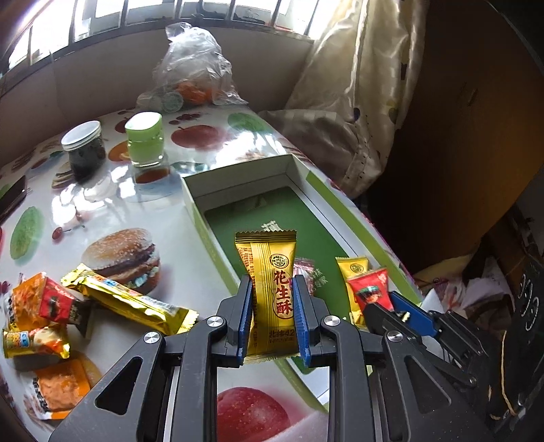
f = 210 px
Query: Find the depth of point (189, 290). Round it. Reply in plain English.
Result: The camera sees point (189, 290) at a depth of 0.17 m.
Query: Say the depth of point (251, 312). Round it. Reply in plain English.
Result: From the viewpoint of this photo, point (251, 312) is 0.10 m away.
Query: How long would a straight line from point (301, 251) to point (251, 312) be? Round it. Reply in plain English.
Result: A straight line from point (301, 251) to point (251, 312) would be 0.12 m long.
